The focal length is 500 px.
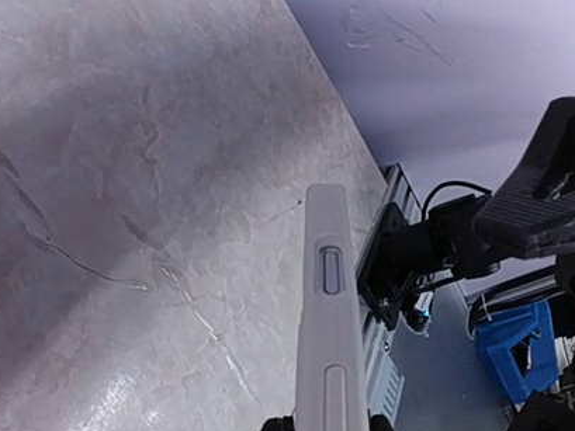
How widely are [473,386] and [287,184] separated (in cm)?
46.6

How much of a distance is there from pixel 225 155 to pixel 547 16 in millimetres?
496

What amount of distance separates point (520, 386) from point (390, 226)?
41.6cm

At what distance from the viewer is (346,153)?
1.971 feet

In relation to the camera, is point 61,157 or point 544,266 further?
point 544,266

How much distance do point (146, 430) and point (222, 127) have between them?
0.808ft

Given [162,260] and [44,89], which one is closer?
[44,89]

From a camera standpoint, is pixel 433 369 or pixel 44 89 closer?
pixel 44 89

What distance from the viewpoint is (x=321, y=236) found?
124 mm

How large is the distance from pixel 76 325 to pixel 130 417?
5.5cm

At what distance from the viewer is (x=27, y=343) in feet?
0.673

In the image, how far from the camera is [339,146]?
59.1 centimetres

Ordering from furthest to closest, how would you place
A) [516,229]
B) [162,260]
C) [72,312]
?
1. [162,260]
2. [72,312]
3. [516,229]

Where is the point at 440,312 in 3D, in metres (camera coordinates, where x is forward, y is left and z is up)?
(0.676, -0.216, -0.140)

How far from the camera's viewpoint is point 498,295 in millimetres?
784

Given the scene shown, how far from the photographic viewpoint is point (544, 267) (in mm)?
748

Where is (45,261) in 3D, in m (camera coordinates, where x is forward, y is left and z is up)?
(0.229, 0.121, -0.024)

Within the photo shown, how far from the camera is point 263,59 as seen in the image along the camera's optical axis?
0.503 m

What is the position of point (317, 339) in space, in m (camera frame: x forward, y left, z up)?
(0.093, -0.005, -0.024)

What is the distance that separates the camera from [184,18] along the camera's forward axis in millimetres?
404

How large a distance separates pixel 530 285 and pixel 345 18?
52.3 cm

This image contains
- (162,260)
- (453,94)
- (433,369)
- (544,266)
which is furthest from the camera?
(544,266)

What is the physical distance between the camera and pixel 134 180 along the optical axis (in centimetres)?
30.0
